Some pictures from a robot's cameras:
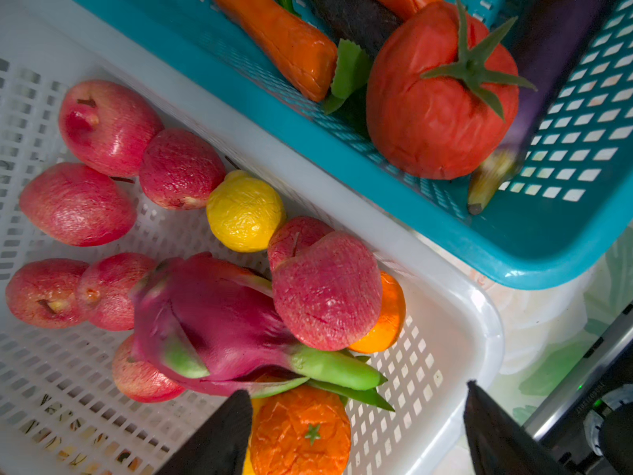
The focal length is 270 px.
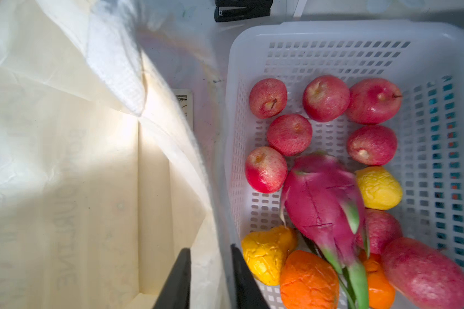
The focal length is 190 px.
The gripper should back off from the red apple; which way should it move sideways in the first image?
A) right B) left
A) right
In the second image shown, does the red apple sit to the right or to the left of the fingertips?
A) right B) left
A) right
